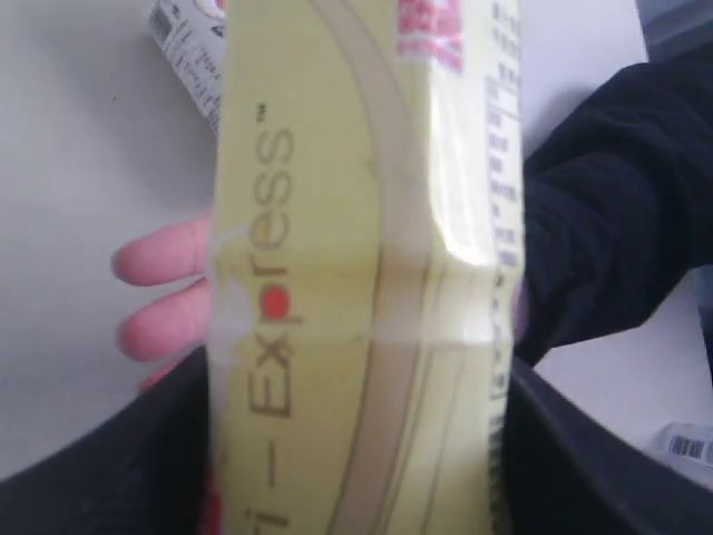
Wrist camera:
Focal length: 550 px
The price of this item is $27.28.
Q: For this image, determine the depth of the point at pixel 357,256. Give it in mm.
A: about 82 millimetres
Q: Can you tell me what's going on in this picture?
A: A hand reaching from a dark sleeve is behind a pale yellow package with "Express" printed on it, above a light surface with other packages partly in view.
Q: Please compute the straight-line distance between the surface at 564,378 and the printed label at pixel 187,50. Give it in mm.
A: about 362 millimetres
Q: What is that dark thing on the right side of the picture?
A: A dark sleeve
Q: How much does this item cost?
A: It costs $27.28.
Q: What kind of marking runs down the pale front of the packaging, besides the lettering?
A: A curved tan stripe runs down the front of it.
